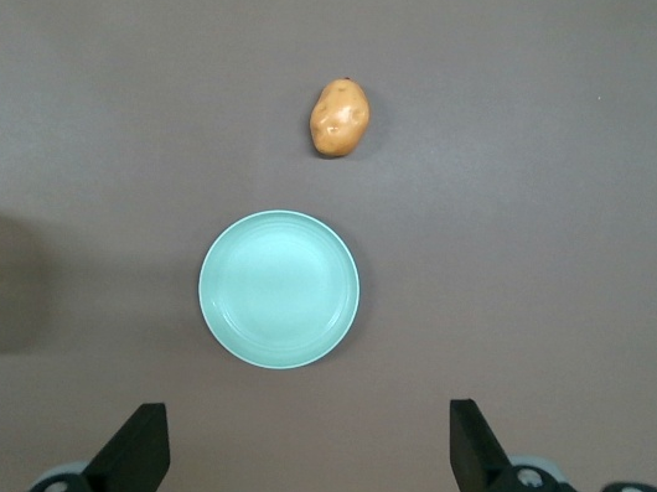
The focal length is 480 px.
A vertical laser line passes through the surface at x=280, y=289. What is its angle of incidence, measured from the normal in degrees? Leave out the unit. 0
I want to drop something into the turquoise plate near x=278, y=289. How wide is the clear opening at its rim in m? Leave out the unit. 0.18
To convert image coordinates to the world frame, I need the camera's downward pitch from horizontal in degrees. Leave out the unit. 85
